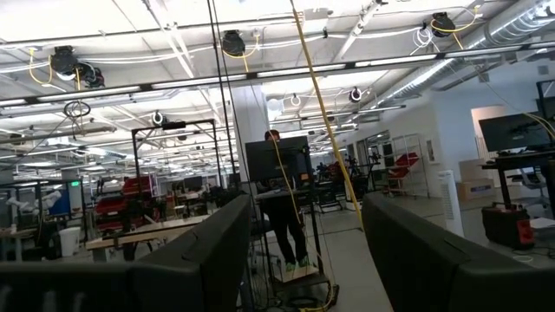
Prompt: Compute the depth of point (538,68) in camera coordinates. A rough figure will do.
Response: ~4.7 meters

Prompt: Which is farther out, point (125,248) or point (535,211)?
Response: point (535,211)

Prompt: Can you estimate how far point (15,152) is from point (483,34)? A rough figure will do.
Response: ~7.7 meters

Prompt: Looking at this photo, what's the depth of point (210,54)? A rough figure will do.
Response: ~3.8 meters

